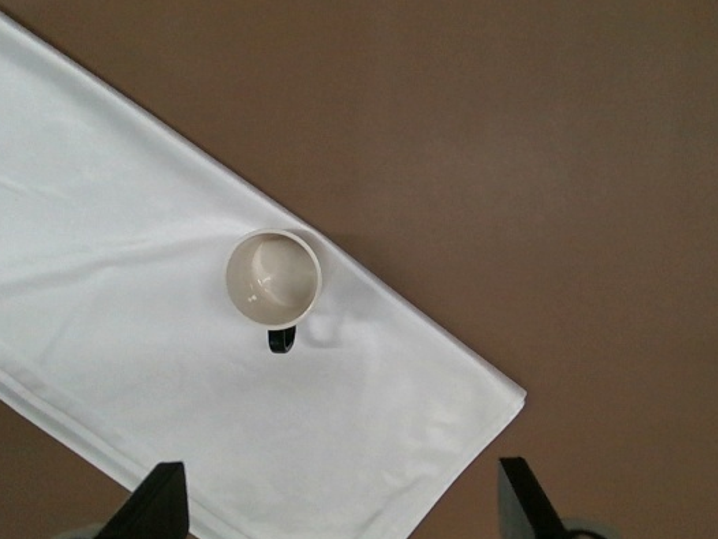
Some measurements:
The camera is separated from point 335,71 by 46.9 centimetres.
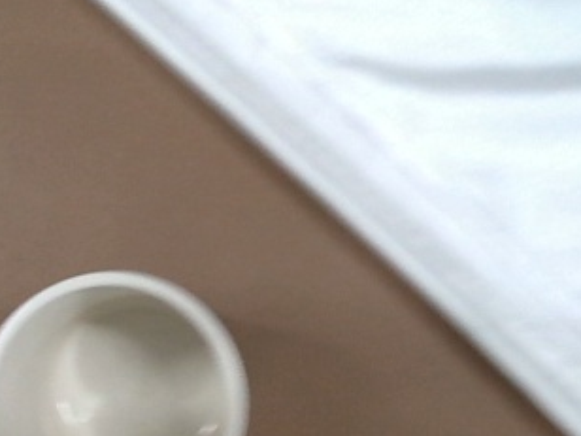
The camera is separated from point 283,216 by 33.1 centimetres.
